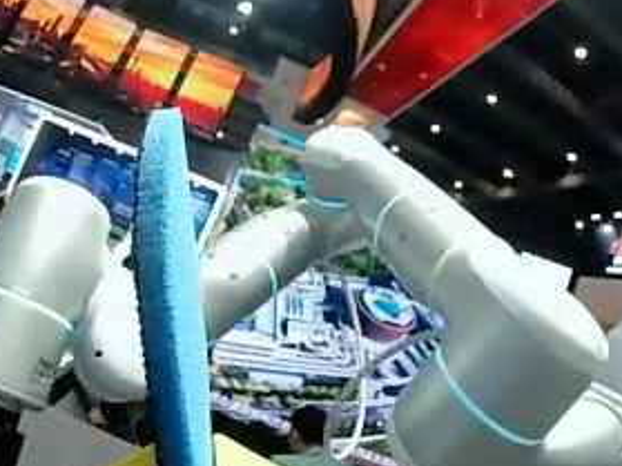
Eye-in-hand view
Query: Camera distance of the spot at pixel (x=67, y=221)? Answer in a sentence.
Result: The distance from the camera to the spot at pixel (x=67, y=221) is 34.9 cm.
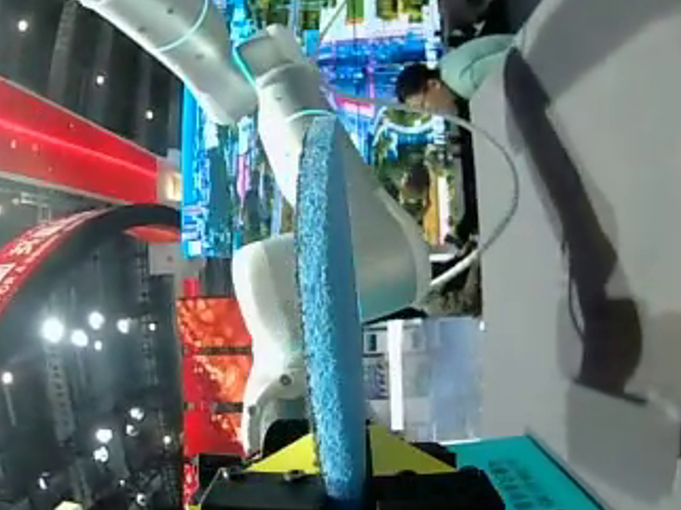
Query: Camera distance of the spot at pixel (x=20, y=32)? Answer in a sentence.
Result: The distance from the camera to the spot at pixel (x=20, y=32) is 413.4 cm.
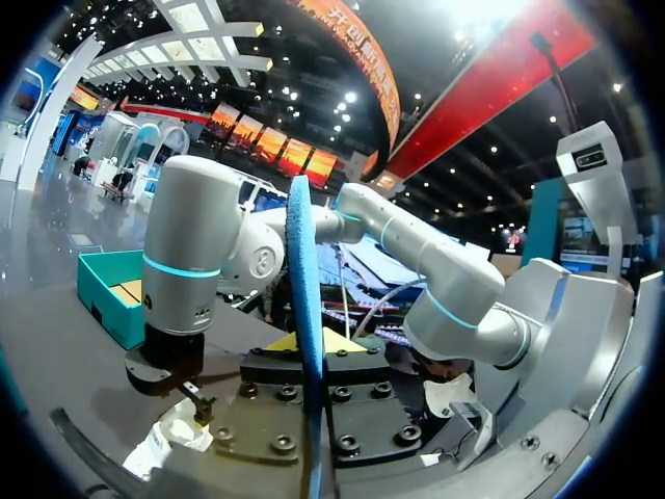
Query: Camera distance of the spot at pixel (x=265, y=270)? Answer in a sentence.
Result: The distance from the camera to the spot at pixel (x=265, y=270) is 28.4 cm.
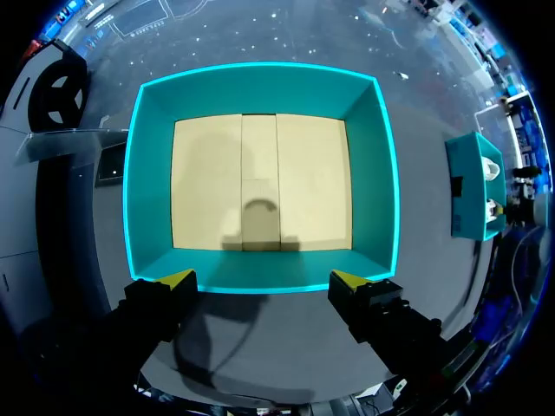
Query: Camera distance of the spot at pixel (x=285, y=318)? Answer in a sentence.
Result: The distance from the camera to the spot at pixel (x=285, y=318) is 33.9 cm.
